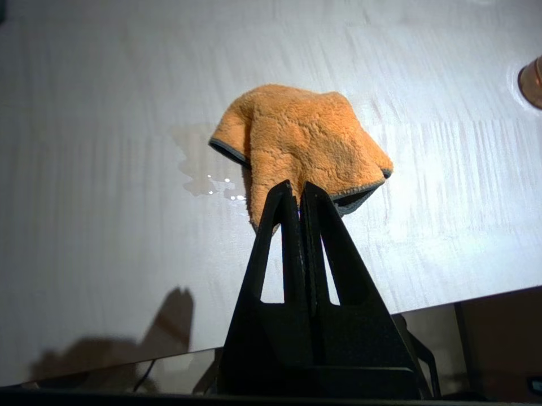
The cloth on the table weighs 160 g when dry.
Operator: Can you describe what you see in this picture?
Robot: A black gripper reaches over a pale table towards a crumpled orange cloth lying beside a small wet patch, with part of a brownish object at the right edge.
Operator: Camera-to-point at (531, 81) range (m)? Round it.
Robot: The camera is 0.45 m from the point at (531, 81).
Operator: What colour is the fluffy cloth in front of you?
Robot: The cloth is orange with a dark edging.
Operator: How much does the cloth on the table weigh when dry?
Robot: The cloth weighs 160 g when dry.
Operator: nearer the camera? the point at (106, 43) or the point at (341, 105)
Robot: The point at (341, 105) is closer to the camera.
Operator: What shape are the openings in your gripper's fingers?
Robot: Roughly triangular
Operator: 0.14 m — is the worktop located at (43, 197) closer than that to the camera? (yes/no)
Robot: No.
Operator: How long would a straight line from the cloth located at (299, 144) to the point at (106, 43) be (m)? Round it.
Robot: About 0.22 m.
